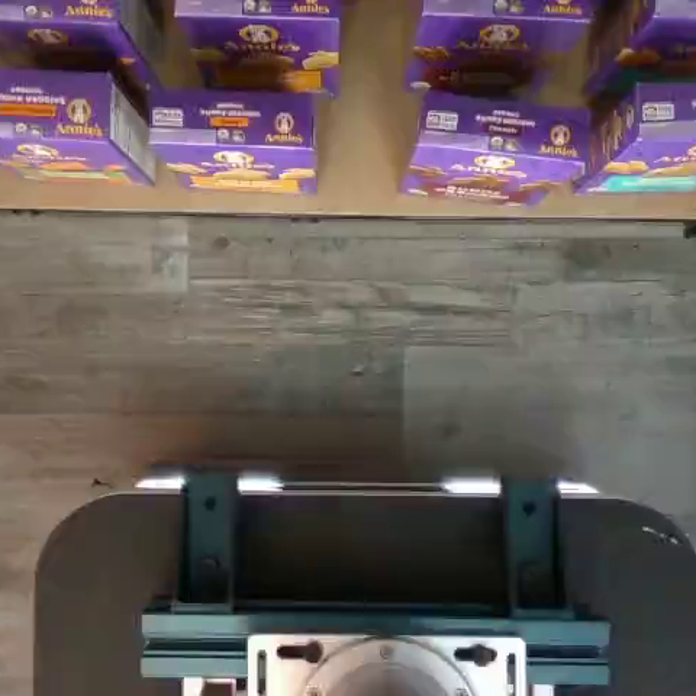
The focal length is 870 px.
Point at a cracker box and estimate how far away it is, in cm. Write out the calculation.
Pixel: (251, 44)
Endpoints: (192, 47), (338, 47)
Span in the image = 338 - 192 = 146 px
Actual span ≈ 13.0 cm
Distance from the camera = focal length * actual span / span in the image = 870 * 13.0 / 146 = 77.5 cm
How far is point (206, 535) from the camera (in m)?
0.641
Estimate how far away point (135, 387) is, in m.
0.999
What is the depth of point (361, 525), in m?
0.659
